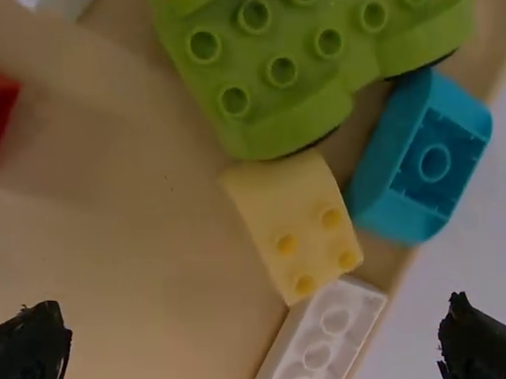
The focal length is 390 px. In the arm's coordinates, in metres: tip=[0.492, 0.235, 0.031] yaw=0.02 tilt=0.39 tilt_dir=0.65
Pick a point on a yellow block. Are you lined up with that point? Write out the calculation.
Yellow block: pixel (293, 220)
Spot straight below the gripper: (209, 253)
Gap right in the picture ≈ 0.023 m
Gap up in the picture ≈ 0.017 m
Picture right, in the arm's axes = (cos(yaw), sin(yaw)) = (cos(0.02), sin(0.02)) = (1.000, 0.020)
Picture up, in the arm's axes = (-sin(yaw), cos(yaw)) = (-0.020, 1.000)
Move = gap right × picture right + gap up × picture up = 0.023 × (1.000, 0.020) + 0.017 × (-0.020, 1.000) = (0.023, 0.017) m
New position = tip + move = (0.492, 0.235) + (0.023, 0.017) = (0.515, 0.252) m
Length of the move = √(0.023² + 0.017²) = 0.029 m
Lined up (within 0.02 m)? 0.029 ≥ 0.02, so no
